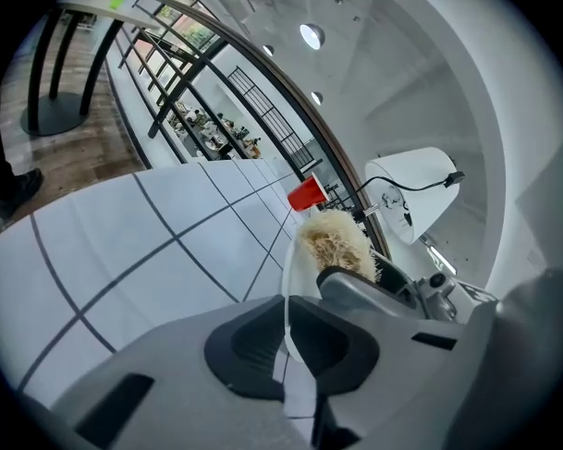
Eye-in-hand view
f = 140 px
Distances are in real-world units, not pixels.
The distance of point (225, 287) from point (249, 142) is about 5398 mm.
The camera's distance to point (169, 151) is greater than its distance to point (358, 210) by 402 mm.
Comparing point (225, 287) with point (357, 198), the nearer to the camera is point (225, 287).
